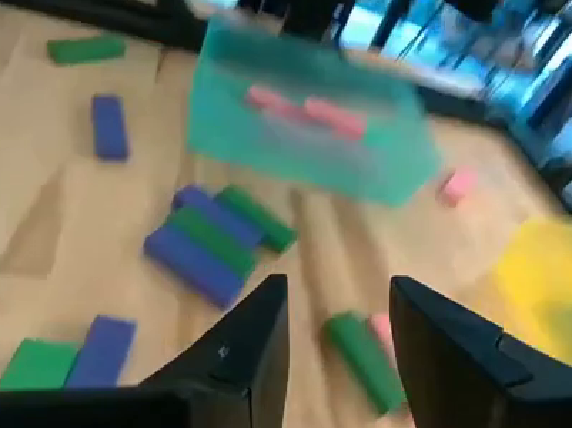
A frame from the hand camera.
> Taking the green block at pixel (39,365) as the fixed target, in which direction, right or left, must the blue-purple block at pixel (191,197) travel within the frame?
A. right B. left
B.
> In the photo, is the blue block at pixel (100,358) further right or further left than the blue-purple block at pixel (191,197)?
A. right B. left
B.
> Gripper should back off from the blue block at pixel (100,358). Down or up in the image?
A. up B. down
A.
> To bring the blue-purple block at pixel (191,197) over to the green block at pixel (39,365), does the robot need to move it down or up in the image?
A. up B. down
B.
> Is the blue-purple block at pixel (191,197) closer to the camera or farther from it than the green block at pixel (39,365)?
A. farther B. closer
A.
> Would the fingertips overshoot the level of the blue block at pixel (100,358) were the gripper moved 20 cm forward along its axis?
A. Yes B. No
A.
